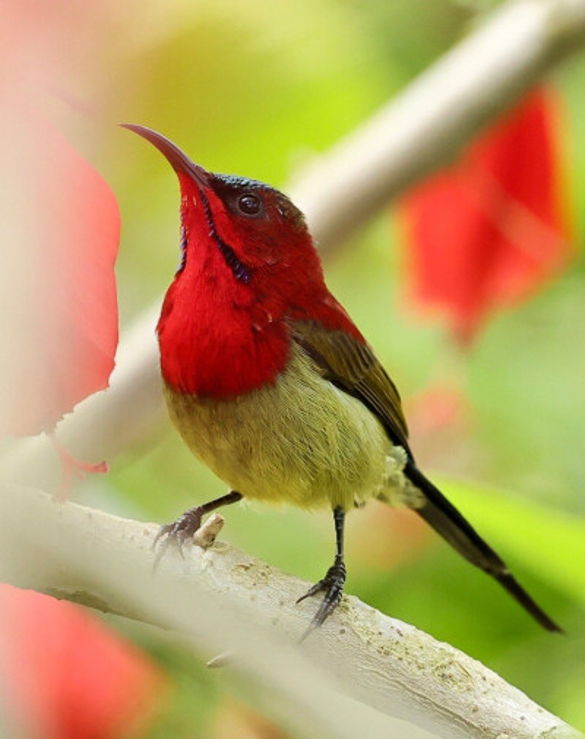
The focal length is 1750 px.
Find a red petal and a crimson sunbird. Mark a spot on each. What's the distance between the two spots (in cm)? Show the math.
Red petal: at (490, 218), depth ≈ 32.0 cm
Crimson sunbird: at (282, 375), depth ≈ 29.9 cm
Difference in the image plane ≈ 4.7 cm
Depth difference = 32.0 - 29.9 = 2.1 cm
Distance = √(difference in the image plane² + depth difference²) = √(4.7² + 2.1²) = 5.1 cm
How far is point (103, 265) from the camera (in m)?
0.162
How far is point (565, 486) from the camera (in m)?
0.356
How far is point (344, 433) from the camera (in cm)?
32.5
